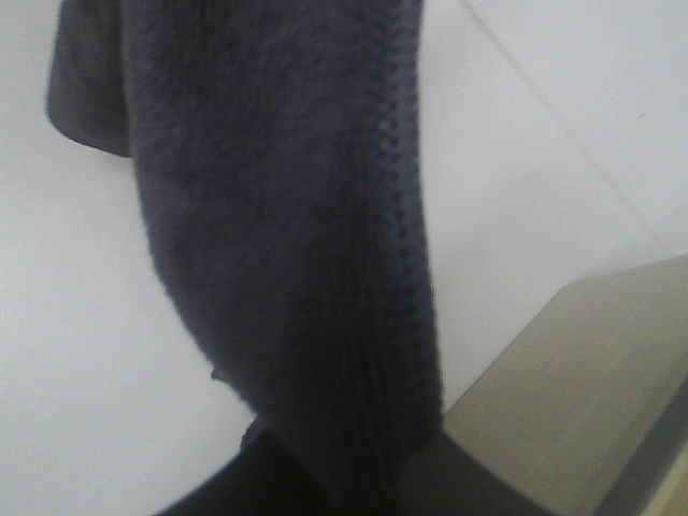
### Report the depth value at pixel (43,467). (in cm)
around 33.2 centimetres

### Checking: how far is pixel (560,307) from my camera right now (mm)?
around 464 millimetres

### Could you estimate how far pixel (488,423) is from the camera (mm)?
around 362 millimetres

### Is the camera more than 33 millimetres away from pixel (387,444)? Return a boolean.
true

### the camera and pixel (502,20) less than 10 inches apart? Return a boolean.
false

